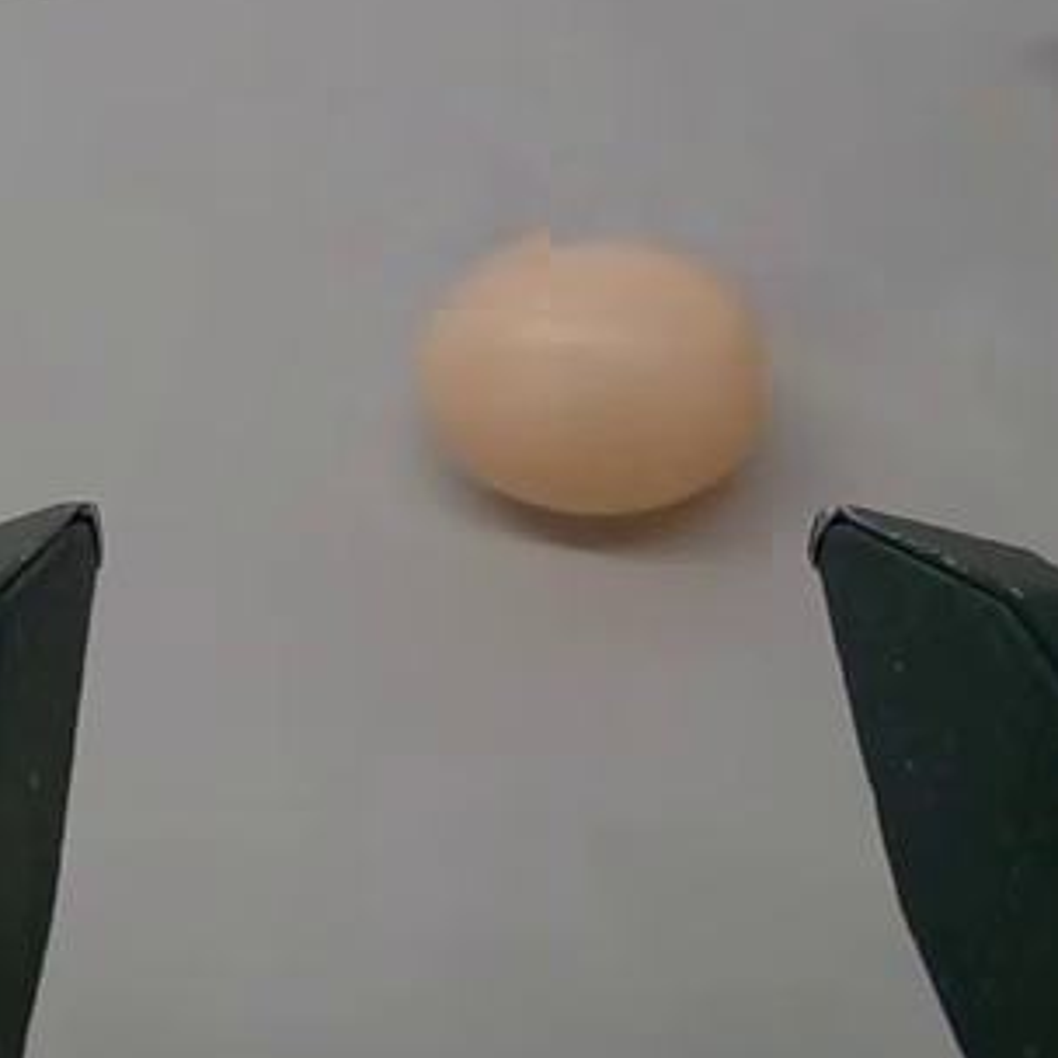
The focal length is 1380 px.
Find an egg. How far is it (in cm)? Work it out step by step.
Pixel: (593, 374)
Edge pixels: (421, 370), (765, 386)
Span in pixels = √((765 - 421)² + (386 - 370)²) = 344 px
True span ≈ 4.7 cm
Depth = focal length × true span / span in pixels = 1380 × 4.7 / 344 = 18.9 cm
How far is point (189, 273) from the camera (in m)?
0.247
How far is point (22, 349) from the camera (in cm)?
24.2
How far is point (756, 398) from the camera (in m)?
0.187
